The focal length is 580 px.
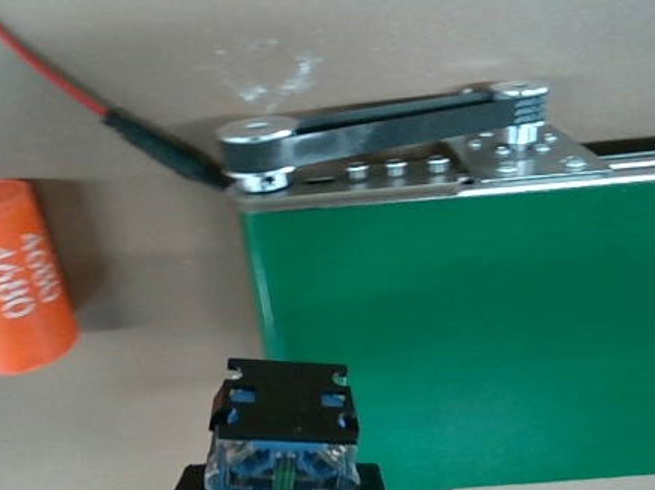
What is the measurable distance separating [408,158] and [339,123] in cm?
3.1

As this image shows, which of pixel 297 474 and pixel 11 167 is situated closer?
pixel 297 474

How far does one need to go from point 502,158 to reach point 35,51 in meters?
0.197

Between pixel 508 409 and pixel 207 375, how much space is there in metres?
0.164

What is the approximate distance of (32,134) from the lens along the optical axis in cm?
26.1

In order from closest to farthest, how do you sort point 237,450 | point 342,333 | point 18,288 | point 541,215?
1. point 237,450
2. point 541,215
3. point 342,333
4. point 18,288

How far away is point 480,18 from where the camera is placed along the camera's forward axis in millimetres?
246

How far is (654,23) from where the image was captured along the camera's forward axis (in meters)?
0.249

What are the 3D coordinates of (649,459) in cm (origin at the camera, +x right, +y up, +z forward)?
(14.8, -9.9, 26.2)

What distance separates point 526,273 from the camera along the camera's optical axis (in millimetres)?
220

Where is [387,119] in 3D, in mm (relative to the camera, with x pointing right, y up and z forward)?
(22, 46, 218)

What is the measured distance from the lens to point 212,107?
0.258 m

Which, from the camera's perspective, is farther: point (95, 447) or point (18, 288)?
point (95, 447)

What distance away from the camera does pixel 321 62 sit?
25.1 cm

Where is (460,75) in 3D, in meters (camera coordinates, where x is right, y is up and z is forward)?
(0.057, 0.073, 0.255)

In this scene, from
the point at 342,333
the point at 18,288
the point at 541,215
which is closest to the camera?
the point at 541,215

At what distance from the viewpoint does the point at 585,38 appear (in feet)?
0.821

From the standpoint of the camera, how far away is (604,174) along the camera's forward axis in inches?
8.10

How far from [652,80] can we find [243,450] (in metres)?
0.238

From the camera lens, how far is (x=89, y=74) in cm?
25.0

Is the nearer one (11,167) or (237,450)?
(237,450)

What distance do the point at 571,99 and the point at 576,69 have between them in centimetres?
1.3

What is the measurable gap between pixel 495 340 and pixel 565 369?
3.5 centimetres
